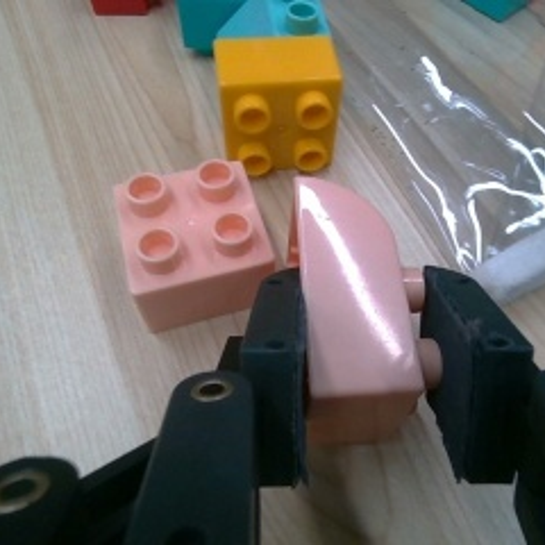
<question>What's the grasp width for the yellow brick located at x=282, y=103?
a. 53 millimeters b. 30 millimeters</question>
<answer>b</answer>
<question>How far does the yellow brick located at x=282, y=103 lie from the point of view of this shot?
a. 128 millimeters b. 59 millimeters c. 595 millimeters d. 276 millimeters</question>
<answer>a</answer>
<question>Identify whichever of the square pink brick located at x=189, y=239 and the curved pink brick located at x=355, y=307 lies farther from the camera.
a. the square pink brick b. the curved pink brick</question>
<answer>a</answer>
